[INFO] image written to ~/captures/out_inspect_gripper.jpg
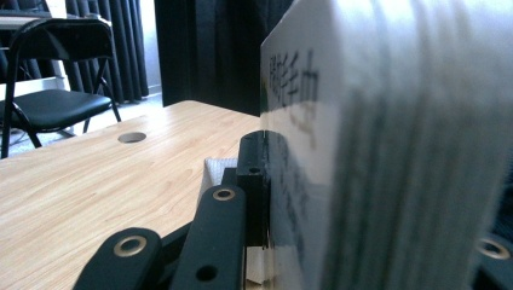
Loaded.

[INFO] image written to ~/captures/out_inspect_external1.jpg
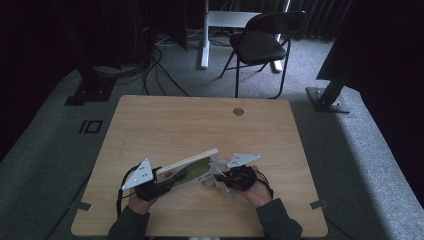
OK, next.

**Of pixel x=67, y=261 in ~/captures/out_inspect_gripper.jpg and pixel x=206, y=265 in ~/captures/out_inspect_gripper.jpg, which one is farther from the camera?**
pixel x=67, y=261 in ~/captures/out_inspect_gripper.jpg

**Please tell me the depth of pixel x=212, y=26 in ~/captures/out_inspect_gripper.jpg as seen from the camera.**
146.7 centimetres

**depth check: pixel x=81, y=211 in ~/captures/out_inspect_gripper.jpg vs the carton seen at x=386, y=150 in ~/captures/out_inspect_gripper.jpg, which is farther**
pixel x=81, y=211 in ~/captures/out_inspect_gripper.jpg

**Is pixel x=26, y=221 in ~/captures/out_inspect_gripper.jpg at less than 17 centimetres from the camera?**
no

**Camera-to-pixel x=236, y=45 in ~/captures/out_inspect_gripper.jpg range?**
147.9 centimetres

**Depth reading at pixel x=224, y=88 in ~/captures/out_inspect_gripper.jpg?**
163.7 centimetres

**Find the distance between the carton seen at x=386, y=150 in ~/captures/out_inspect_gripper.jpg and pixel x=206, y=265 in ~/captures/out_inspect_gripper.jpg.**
4.3 centimetres

